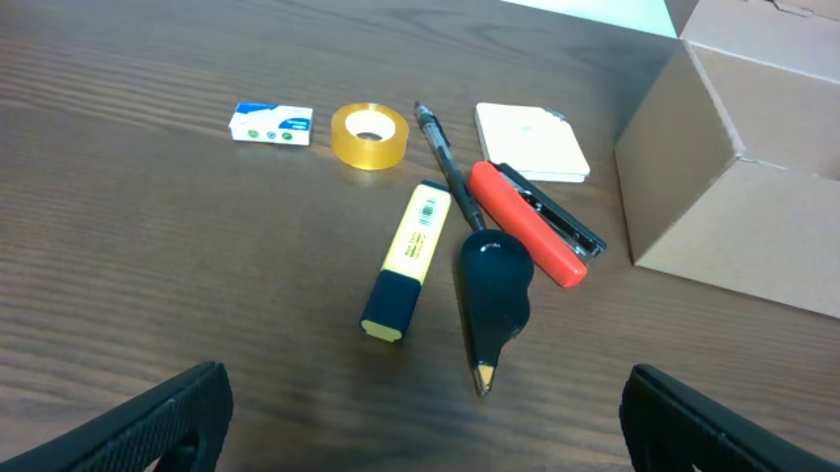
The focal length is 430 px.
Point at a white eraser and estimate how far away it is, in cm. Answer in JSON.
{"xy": [264, 122], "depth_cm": 29.3}
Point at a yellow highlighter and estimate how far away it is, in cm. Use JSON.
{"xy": [389, 308], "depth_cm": 21.9}
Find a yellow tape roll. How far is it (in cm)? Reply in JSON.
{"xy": [369, 126], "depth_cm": 31.1}
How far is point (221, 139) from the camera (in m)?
0.296
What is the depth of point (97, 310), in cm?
20.8
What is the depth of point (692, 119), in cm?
25.6
